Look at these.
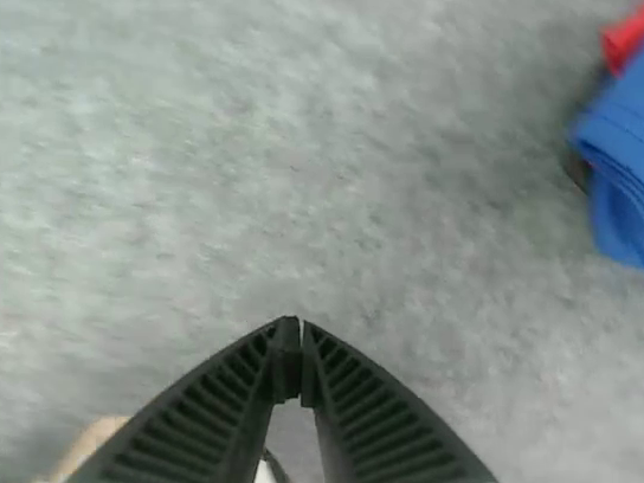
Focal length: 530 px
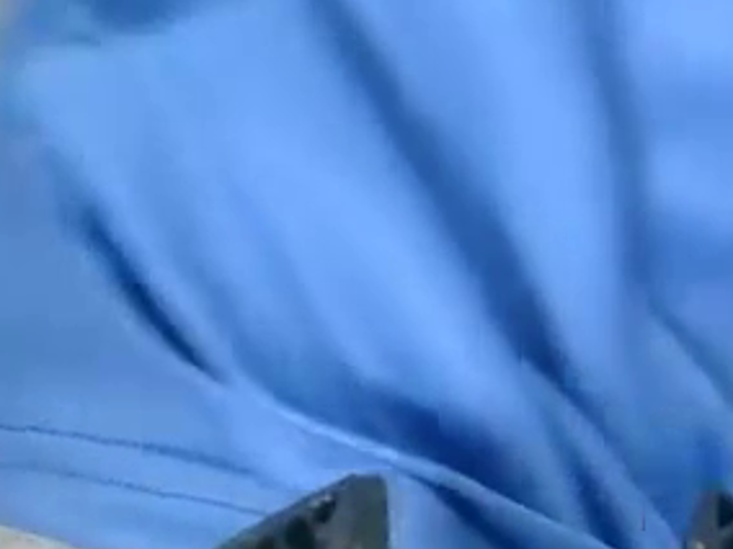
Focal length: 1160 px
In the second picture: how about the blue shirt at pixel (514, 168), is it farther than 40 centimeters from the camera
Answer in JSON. {"value": false}
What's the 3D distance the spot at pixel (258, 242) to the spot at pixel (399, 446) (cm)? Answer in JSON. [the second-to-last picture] {"value_cm": 15.7}
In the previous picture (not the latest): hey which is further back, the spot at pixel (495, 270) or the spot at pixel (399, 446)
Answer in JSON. {"value": "spot at pixel (495, 270)"}
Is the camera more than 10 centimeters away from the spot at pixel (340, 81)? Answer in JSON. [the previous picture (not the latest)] {"value": true}
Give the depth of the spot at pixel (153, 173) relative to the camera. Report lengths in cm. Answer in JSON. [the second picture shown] {"value_cm": 16.6}
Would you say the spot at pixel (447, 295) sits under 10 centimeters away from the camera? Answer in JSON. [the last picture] {"value": false}
